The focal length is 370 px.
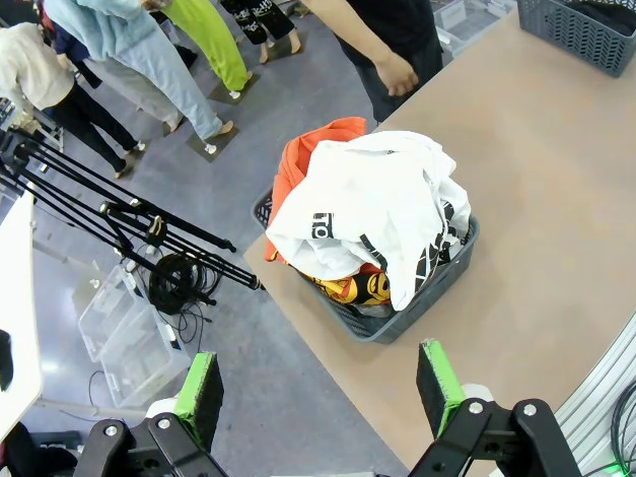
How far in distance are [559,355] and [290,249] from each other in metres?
0.427

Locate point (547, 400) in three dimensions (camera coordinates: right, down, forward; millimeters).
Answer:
(335, 236, 425)

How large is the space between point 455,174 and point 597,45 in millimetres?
453

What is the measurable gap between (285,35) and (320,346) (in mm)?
2384

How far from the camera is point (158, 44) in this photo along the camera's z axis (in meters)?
1.545

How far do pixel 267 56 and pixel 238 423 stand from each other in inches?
92.38

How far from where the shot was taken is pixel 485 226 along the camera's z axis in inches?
22.25

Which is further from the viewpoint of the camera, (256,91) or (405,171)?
(256,91)

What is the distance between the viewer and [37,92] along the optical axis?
1.730 meters

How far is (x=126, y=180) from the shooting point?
256.6 centimetres

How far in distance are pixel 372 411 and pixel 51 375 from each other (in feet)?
9.187

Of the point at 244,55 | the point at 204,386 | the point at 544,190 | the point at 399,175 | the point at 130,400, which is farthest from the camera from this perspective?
the point at 244,55

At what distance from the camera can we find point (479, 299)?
527 mm

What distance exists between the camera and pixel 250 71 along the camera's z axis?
2468 millimetres

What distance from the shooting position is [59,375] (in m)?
2.116

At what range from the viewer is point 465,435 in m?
0.083

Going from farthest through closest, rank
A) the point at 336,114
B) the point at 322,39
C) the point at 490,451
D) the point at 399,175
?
the point at 322,39 → the point at 336,114 → the point at 399,175 → the point at 490,451

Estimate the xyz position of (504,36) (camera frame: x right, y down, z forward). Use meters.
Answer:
(0.444, -0.482, 0.700)

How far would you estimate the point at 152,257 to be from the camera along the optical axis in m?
2.061

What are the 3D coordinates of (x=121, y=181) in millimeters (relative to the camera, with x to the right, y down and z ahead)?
(-1559, -456, 2600)

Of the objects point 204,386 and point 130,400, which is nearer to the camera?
point 204,386

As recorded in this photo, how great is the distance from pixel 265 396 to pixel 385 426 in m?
1.132

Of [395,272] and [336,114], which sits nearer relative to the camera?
[395,272]
